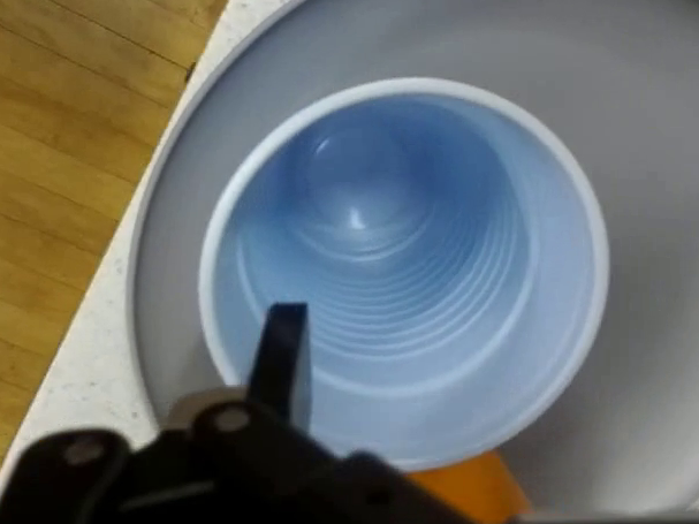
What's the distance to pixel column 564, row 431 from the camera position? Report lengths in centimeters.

It's 34.8 centimeters away.

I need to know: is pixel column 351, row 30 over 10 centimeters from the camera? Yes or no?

yes

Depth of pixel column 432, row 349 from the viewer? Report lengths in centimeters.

Somewhere near 24.1 centimeters.

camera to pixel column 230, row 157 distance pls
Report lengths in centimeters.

It's roughly 28.8 centimeters from the lens.

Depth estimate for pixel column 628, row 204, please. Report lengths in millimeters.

Depth: 316 millimeters.

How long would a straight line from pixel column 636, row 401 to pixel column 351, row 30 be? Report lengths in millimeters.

It comes to 193 millimeters.

